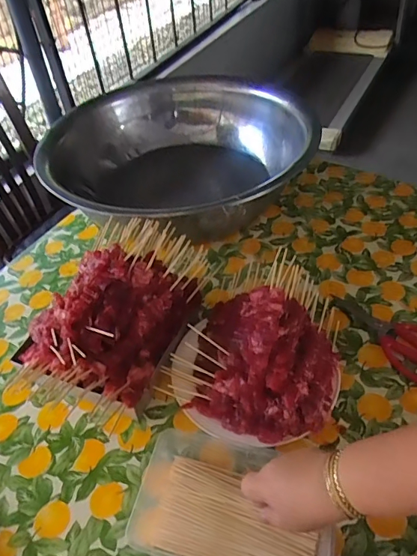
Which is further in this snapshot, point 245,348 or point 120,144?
point 120,144

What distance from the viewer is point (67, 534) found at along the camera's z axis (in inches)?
21.97

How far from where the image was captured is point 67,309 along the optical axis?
0.665 m

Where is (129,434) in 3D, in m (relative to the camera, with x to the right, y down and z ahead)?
(-0.117, 0.230, 0.652)

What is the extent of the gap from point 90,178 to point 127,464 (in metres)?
0.753

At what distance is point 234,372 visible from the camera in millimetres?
637

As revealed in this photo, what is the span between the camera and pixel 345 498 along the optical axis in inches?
16.59

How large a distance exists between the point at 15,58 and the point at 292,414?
1.515 m

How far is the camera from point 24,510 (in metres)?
0.581

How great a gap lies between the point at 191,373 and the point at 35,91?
140.3cm

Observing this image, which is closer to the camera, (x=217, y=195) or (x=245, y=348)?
(x=245, y=348)

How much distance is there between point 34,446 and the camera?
0.647 m

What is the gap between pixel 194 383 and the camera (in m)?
0.675

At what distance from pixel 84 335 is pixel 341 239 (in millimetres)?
566

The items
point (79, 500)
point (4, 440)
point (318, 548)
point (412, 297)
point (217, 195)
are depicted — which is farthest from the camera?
point (217, 195)

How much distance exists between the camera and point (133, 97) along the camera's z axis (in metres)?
1.115

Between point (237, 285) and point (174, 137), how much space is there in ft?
1.723

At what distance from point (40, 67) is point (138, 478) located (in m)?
1.505

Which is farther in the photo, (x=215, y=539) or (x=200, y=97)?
(x=200, y=97)

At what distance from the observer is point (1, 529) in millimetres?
565

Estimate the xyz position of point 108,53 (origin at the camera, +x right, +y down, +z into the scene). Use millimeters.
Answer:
(-475, -1065, 2170)

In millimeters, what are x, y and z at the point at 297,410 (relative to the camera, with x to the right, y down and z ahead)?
(119, 178, 603)

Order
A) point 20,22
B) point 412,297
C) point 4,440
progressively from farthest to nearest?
point 20,22
point 412,297
point 4,440
